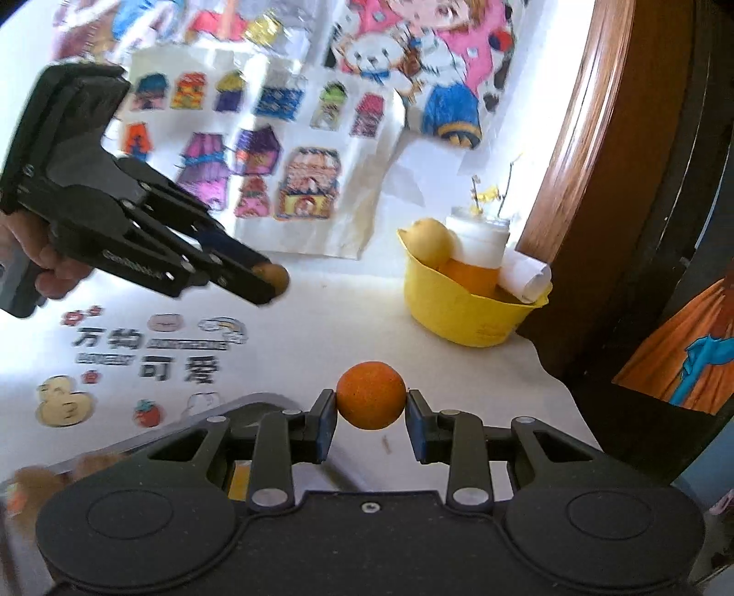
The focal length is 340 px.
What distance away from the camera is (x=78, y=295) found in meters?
0.313

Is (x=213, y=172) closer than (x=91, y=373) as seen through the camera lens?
No

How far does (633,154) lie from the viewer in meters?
0.358

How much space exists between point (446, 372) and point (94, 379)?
1.236 ft

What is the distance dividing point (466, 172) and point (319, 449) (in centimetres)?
48.0

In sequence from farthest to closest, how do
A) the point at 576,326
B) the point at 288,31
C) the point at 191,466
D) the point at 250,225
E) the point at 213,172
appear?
the point at 576,326 → the point at 250,225 → the point at 213,172 → the point at 288,31 → the point at 191,466

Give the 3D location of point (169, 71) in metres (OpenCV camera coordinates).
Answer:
(-0.237, -0.286, 0.270)

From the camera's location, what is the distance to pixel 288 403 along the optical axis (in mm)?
282

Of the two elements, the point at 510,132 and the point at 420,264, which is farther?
the point at 510,132

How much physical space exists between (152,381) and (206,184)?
25.4cm

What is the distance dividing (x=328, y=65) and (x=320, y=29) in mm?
52

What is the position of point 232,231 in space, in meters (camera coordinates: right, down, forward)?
(-0.185, -0.113, 0.419)

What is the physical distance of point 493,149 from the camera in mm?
454

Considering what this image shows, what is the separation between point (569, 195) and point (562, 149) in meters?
0.072

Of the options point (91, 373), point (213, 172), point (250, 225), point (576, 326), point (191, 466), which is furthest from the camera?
point (576, 326)

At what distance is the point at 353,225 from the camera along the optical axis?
0.478 meters

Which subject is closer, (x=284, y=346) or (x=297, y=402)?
(x=297, y=402)

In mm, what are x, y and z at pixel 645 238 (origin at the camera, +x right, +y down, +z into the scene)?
(486, -138, 454)

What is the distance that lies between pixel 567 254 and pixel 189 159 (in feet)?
1.748

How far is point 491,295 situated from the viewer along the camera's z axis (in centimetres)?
42.2

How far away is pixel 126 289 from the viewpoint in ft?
1.150

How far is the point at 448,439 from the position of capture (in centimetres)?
10.0

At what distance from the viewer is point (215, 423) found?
0.289 ft
